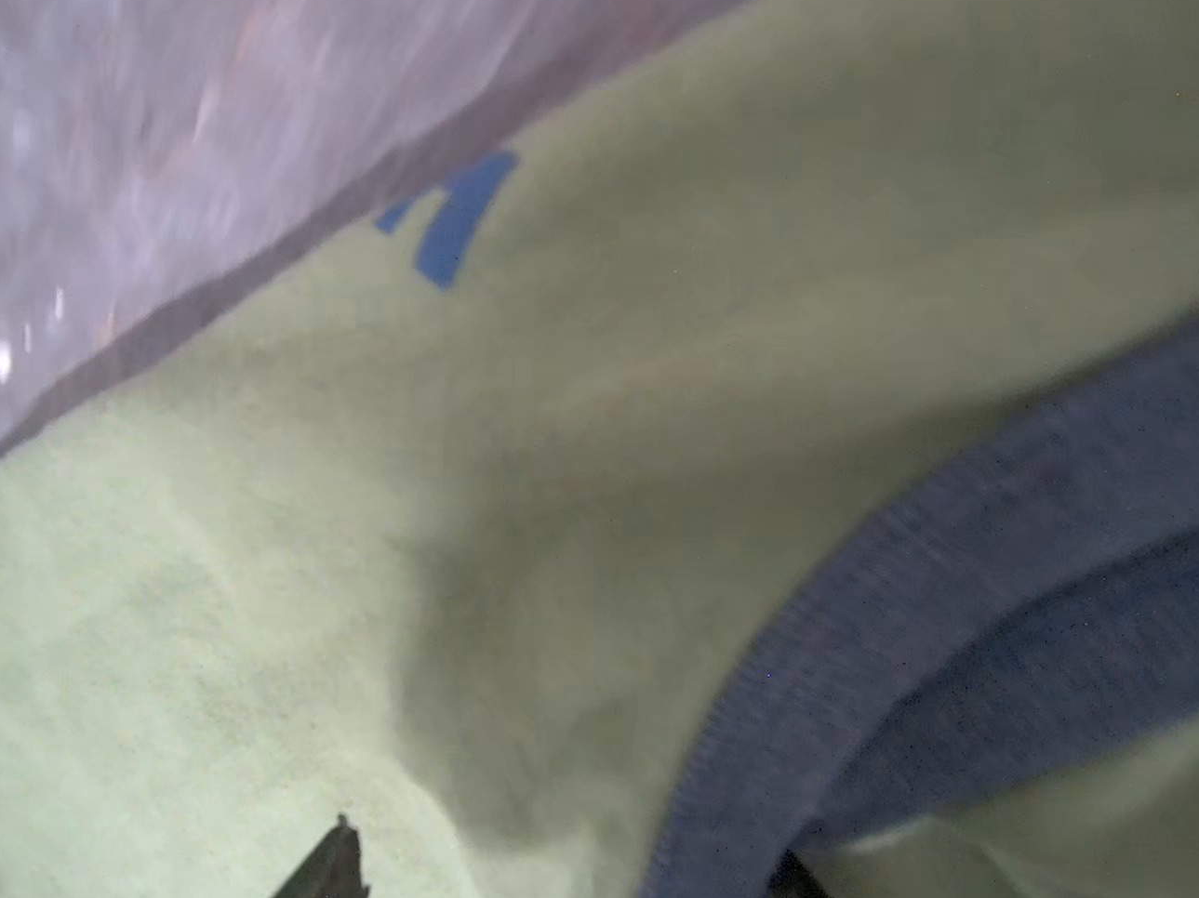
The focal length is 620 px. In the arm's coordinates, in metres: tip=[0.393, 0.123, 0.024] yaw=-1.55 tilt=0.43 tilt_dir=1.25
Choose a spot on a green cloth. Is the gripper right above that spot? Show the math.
Green cloth: at (392, 571)
Where the gripper would land: (554, 849)
Offset right in the picture ≈ -0.030 m
Offset up in the picture ≈ 0.036 m
Picture right, in the arm's axes = (cos(yaw), sin(yaw)) = (cos(-1.55), sin(-1.55)) = (0.021, -1.000)
Picture up, in the arm's axes = (-sin(yaw), cos(yaw)) = (1.000, 0.021)
Move = offset right * picture right + offset up * picture up = -0.030 * (0.021, -1.000) + 0.036 * (1.000, 0.021) = (0.035, 0.031) m
New position = tip + move = (0.393, 0.123) + (0.035, 0.031) = (0.428, 0.154) m
Distance to move = sqrt(0.035^2 + 0.031^2) = 0.047 m
Lined up (within 0.02 m)? 0.047 >= 0.02, so no
